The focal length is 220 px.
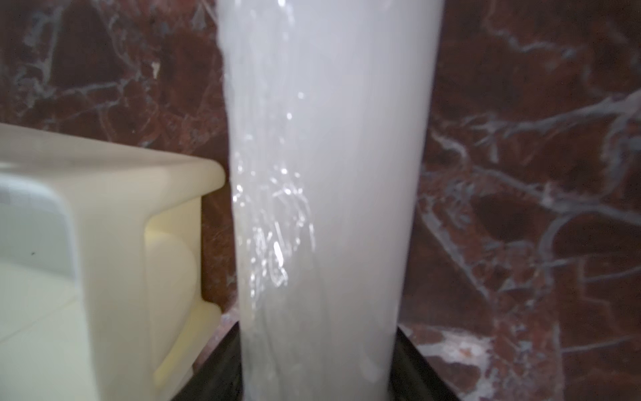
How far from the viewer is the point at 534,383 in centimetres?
10.6

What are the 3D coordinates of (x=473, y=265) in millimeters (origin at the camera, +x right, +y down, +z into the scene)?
(70, 26, 98)

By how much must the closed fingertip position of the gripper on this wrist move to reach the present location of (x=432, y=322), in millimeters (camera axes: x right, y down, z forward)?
(57, 3, 13)

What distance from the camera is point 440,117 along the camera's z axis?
87 mm

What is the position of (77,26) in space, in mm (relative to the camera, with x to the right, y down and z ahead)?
(-109, -76, 104)

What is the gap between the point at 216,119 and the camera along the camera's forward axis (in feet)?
0.338

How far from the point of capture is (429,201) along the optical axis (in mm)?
95

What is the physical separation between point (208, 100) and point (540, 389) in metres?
0.199

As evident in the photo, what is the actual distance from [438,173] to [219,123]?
0.098m

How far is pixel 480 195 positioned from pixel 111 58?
174 mm

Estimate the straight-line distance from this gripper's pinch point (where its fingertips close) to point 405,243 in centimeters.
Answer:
5.2

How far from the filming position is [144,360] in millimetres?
72

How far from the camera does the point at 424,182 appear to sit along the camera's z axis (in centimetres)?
9.4

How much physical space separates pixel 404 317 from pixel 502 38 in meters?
0.113

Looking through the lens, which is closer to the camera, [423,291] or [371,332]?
[371,332]

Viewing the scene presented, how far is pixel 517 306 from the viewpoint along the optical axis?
0.099 meters

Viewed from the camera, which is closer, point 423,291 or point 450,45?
point 450,45

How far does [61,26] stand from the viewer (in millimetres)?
105

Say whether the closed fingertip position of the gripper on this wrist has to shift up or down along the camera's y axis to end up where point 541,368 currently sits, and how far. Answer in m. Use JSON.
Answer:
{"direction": "down", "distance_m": 0.021}

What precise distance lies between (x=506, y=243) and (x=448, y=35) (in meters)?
0.080

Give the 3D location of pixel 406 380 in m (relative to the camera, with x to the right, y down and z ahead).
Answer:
(0.027, 0.048, 0.064)

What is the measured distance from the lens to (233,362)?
0.071 m

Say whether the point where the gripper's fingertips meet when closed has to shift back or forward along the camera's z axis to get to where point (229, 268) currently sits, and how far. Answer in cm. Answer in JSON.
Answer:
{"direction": "forward", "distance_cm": 2.6}

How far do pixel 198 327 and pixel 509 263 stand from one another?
146 mm
